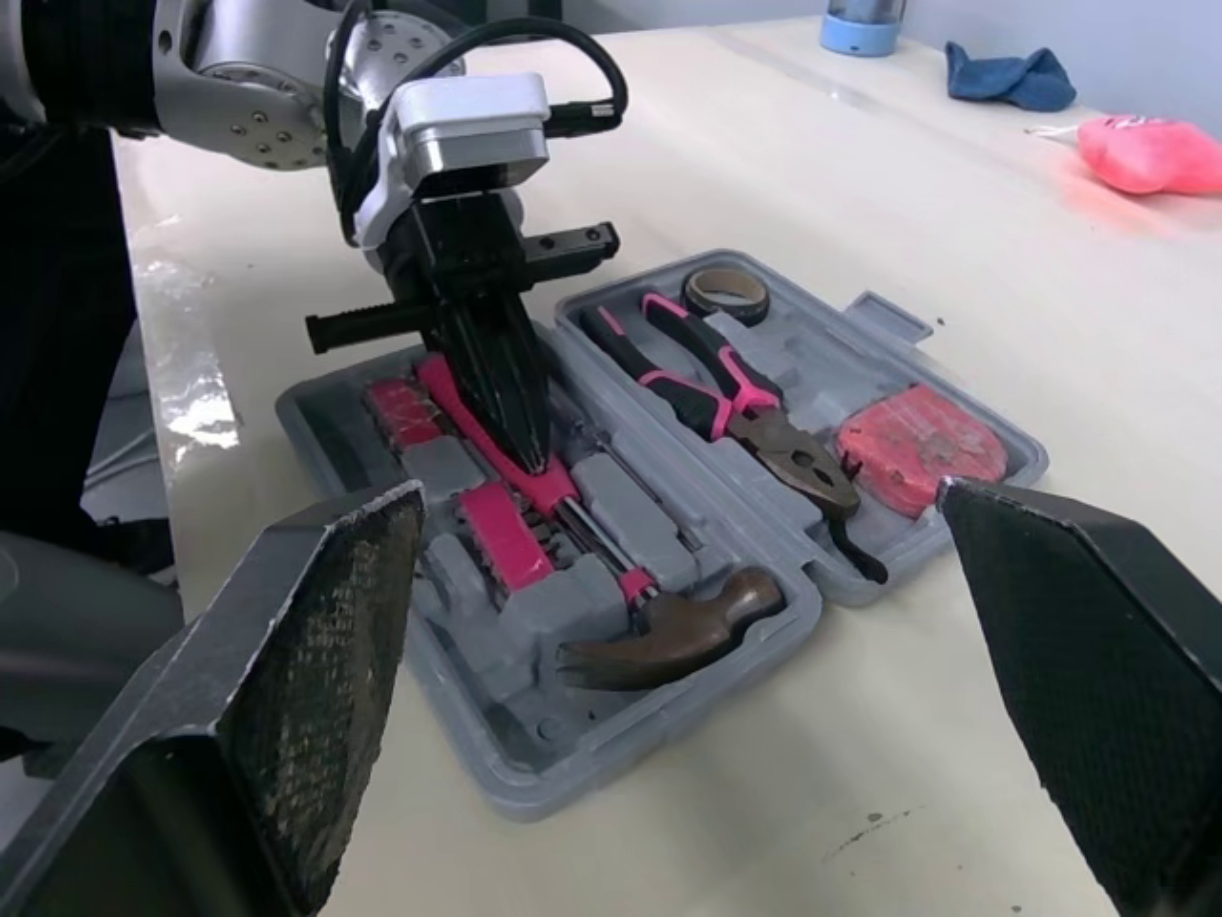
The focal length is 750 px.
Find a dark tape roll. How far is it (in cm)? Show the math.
Position in the image: (711, 287)
Opposite edges: (684, 284), (770, 303)
Size in pixels = √((770 - 684)² + (303 - 284)²) = 88 px
True size ≈ 4.2 cm
Depth = focal length · true size / size in pixels = 750 · 4.2 / 88 = 35.8 cm
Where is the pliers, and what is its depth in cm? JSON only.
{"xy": [745, 411], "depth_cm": 30.1}
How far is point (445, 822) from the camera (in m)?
0.193
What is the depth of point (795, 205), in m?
0.486
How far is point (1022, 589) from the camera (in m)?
0.083
